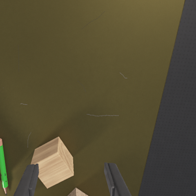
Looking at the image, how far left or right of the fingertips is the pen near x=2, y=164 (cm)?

9.4 left

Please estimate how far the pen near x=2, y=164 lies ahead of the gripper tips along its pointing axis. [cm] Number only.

10.4

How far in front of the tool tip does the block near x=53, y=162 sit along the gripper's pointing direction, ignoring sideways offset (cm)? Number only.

7.4

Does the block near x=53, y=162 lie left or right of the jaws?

left

